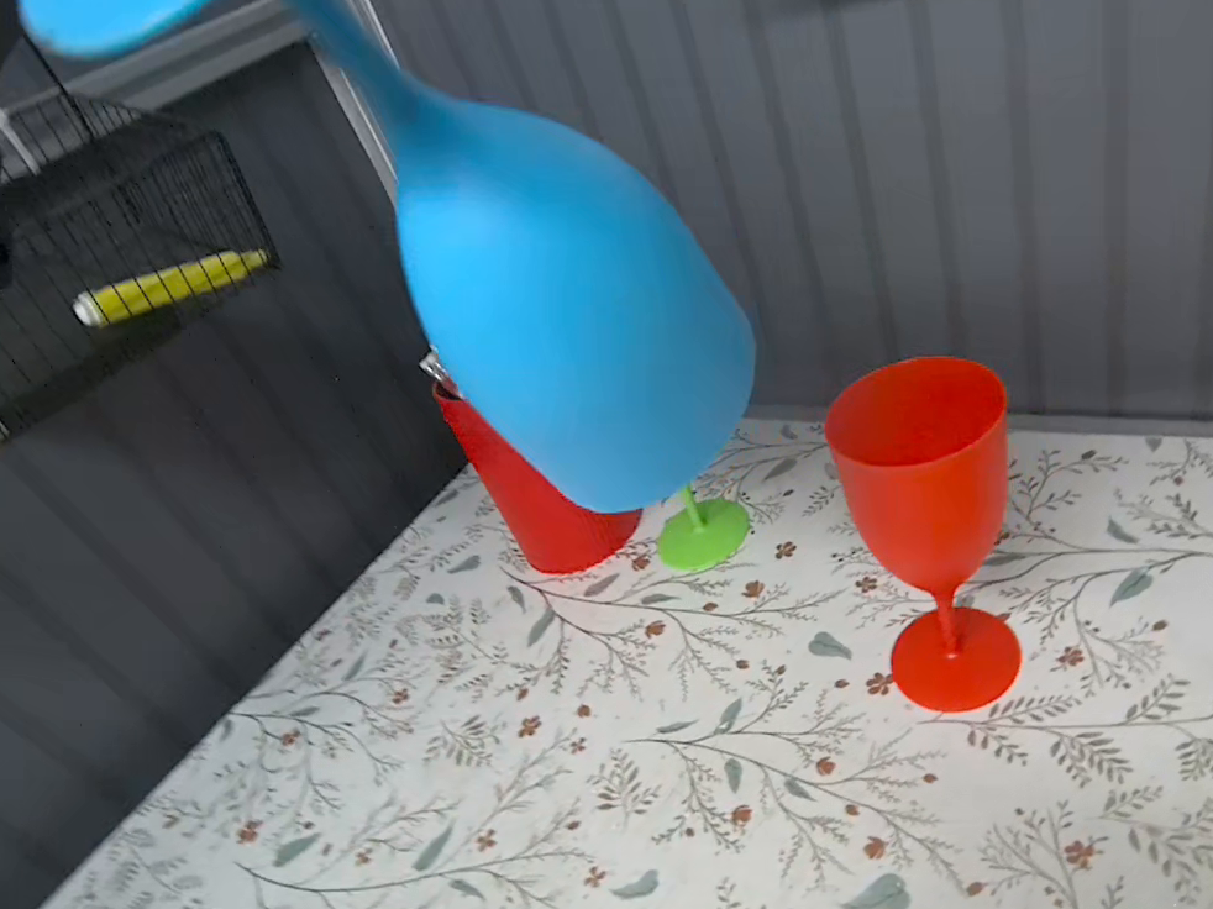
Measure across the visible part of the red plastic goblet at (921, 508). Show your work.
Actual size ≈ 18.6 cm
Endpoints: (913, 359), (933, 709)
Size in the image = √((933 - 913)² + (709 - 359)²) = 351 px
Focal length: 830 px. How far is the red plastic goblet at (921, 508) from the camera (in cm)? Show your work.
Distance = focal length · actual size / size in the image = 830 · 18.6 / 351 = 44.0 cm
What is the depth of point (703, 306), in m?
0.233
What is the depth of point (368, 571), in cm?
76.1
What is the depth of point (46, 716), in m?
0.606
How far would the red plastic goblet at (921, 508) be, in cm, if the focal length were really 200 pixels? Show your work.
Distance = focal length · actual size / size in the image = 200 · 18.6 / 351 = 10.6 cm
